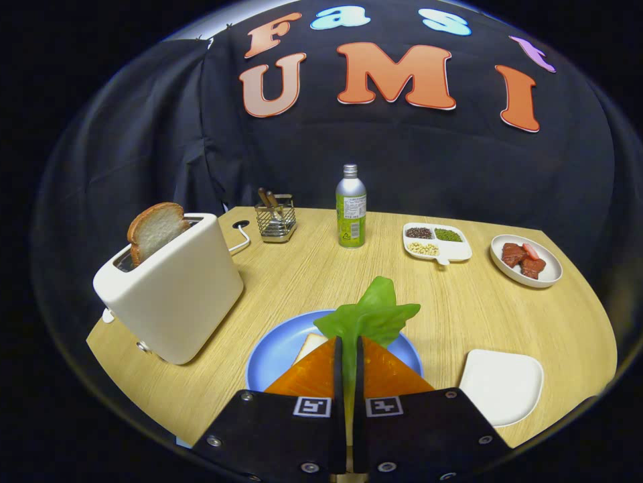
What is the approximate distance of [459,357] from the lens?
21.4 centimetres

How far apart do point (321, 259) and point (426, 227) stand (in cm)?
29.5

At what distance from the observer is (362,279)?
397 mm

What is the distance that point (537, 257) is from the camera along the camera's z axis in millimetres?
326

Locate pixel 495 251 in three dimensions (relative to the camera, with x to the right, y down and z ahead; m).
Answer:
(0.409, 0.024, 0.399)

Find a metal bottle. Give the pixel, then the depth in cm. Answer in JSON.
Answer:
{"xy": [351, 208], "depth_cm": 44.3}

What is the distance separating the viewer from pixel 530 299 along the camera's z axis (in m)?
0.263

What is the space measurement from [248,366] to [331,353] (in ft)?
0.508

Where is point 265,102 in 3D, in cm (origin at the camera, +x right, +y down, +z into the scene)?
(-23.4, -59.8, 65.4)

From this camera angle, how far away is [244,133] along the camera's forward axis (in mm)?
775

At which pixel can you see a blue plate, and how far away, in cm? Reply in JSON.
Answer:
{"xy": [274, 349], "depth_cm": 24.7}

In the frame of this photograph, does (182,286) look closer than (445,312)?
Yes

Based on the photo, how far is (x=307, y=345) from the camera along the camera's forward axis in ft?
0.800

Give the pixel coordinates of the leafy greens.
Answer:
(372, 314)

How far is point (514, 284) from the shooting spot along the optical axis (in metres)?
0.310

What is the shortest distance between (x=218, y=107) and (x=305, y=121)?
458 mm

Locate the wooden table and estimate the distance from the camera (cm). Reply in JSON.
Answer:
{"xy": [291, 282], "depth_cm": 40.5}

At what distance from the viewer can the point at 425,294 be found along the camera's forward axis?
340 millimetres

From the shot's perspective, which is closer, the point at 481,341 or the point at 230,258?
the point at 481,341

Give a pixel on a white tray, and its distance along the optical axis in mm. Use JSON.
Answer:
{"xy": [503, 386], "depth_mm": 141}

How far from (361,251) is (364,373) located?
404 mm

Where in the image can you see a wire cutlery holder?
[275,218]

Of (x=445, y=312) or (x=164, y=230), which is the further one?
(x=445, y=312)
